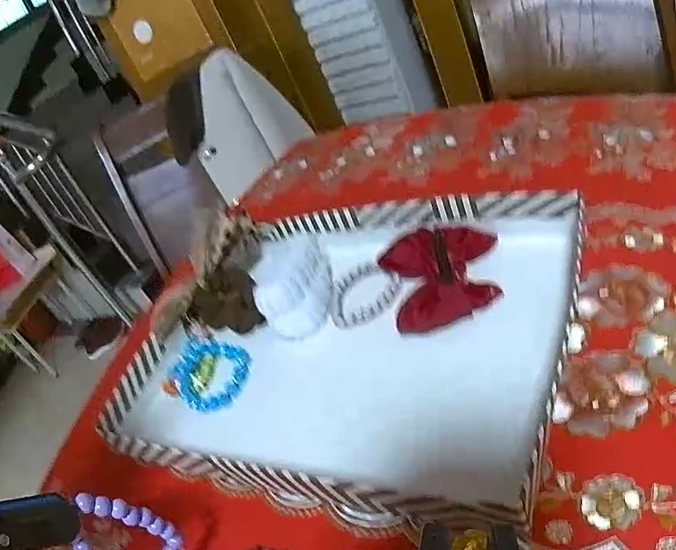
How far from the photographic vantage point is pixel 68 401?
85.75 inches

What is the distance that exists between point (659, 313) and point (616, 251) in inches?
2.63

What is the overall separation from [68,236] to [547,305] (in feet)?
7.70

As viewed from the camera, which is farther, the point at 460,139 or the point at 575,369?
the point at 460,139

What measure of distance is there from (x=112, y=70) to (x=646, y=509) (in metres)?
3.97

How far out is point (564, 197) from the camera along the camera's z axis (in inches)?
12.53

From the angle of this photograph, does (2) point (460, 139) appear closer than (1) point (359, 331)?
No

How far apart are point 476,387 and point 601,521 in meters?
0.10

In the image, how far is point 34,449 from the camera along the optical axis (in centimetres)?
204.9

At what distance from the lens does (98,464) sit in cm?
38.6

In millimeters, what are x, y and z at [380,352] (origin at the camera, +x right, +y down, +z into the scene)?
(27, 50, 325)

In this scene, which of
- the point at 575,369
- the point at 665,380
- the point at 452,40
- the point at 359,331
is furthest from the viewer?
the point at 452,40

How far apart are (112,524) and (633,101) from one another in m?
0.65

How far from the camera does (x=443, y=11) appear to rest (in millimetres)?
972

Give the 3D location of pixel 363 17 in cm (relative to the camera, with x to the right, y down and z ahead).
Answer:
(2.4, -58.8, 105.1)

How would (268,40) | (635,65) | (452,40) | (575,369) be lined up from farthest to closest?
(268,40) → (452,40) → (635,65) → (575,369)

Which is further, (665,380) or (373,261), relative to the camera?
(373,261)

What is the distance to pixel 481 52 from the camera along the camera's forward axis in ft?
3.36

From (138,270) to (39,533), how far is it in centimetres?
234.6

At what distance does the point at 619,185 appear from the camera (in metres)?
0.37

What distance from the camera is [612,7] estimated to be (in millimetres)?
739

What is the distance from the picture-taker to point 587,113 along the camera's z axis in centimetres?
49.1

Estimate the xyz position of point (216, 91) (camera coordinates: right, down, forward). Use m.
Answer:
(-0.246, -0.363, 0.932)
